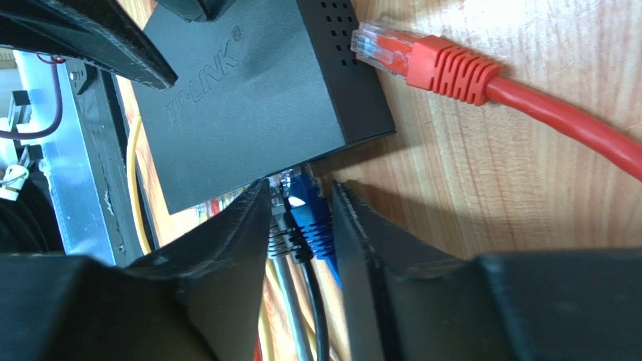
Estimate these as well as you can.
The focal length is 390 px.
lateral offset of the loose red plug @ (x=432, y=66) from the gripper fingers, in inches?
1.4 in to the right.

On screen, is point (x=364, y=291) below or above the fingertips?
Below.

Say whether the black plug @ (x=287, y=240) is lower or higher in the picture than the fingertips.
Lower.

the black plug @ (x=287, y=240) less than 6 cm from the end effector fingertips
Yes.

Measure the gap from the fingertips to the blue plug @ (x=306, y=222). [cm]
About 1.3 cm.

